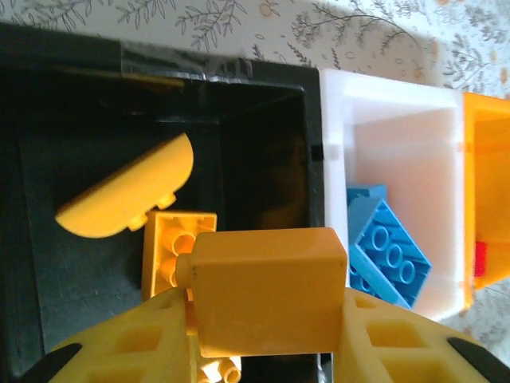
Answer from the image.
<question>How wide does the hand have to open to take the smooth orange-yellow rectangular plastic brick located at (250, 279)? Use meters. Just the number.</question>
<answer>0.037</answer>
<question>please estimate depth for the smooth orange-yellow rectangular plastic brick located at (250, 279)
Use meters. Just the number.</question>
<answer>0.074</answer>
